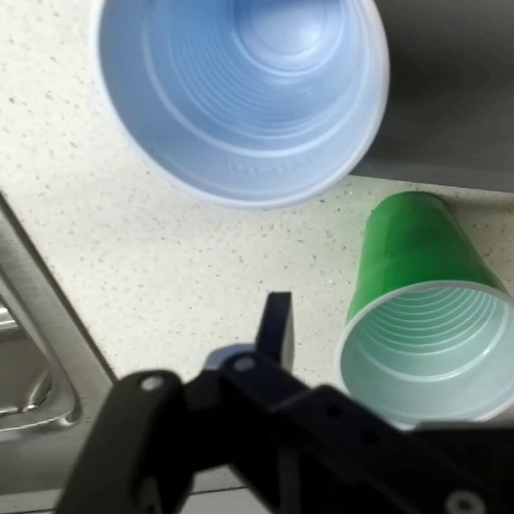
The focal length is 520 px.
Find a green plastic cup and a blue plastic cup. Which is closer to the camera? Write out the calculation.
Green plastic cup: at (440, 348), depth ≈ 28.8 cm
Blue plastic cup: at (243, 81), depth ≈ 24.8 cm
Compare the depths: 24.8 < 28.8
Closer to the camera: blue plastic cup
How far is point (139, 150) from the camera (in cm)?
17.7
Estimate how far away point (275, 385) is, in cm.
10.3
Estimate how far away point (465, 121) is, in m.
0.289
